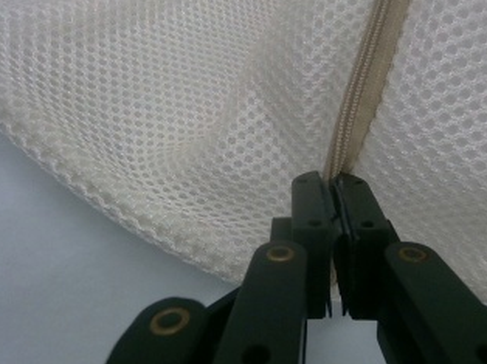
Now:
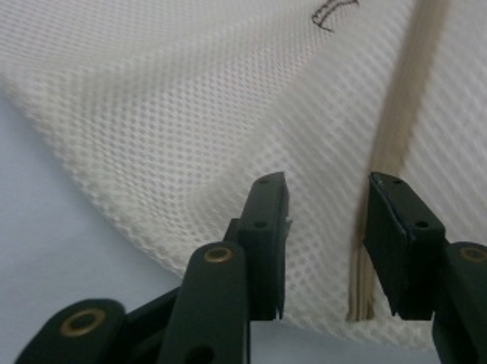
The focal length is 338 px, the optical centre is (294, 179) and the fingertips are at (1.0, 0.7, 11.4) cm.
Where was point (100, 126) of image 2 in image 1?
[38, 79]
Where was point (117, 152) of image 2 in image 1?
[70, 112]
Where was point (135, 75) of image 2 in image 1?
[78, 20]
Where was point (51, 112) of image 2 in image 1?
out of view
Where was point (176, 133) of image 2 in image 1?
[131, 88]
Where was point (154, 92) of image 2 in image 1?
[102, 40]
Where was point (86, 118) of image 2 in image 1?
[19, 69]
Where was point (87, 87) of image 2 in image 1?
[16, 32]
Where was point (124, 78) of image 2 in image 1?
[64, 23]
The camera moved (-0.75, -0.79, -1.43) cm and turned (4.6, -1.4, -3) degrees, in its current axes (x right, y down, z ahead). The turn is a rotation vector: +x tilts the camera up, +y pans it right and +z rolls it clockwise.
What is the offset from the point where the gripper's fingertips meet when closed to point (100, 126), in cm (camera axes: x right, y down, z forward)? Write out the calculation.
Match in image 1: (38, 79)
Lens distortion: small
With the camera's turn undone = (38, 79) rotated by (-4.6, 1.4, 3) degrees = (61, 97)
Shift in x = 61 - 100 = -39 px
Pixels from centre = 61 - 294 = -233 px
Depth = (focal length · move right - pixels from centre · move ahead) / shift = (338 · (-0.75) - (-233) · (-1.43)) / (-39) = (-253.5 - 333.19) / (-39) = -586.69 / (-39) = 15.0 cm
Right of the camera = (x - centre x) · depth / focal length = (100 - 294) · 15.0 / 338 = -8.6 cm
Down from the camera = (y - centre y) · depth / focal length = (126 - 179) · 15.0 / 338 = -2.4 cm
Offset = (right, down, depth) - fingertips = (-8.6, -2.4, 15.0) - (1.0, 0.7, 11.4) = (-9.6, -3.1, 3.6) cm
Would closing now pinch that exact spot? no
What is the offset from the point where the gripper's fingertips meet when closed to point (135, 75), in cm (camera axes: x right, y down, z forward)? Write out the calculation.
Match in image 1: (78, 20)
Lens distortion: small
With the camera's turn undone = (78, 20) rotated by (-4.6, 1.4, 3) degrees = (104, 44)
Shift in x = 104 - 135 = -31 px
Pixels from centre = 104 - 294 = -190 px
Depth = (focal length · move right - pixels from centre · move ahead) / shift = (338 · (-0.75) - (-190) · (-1.43)) / (-31) = (-253.5 - 271.7) / (-31) = -525.2 / (-31) = 16.9 cm
Right of the camera = (x - centre x) · depth / focal length = (135 - 294) · 16.9 / 338 = -7.9 cm
Down from the camera = (y - centre y) · depth / focal length = (75 - 179) · 16.9 / 338 = -5.2 cm
Offset = (right, down, depth) - fingertips = (-7.9, -5.2, 16.9) - (1.0, 0.7, 11.4) = (-8.9, -5.9, 5.5) cm
Would closing now pinch that exact spot? no
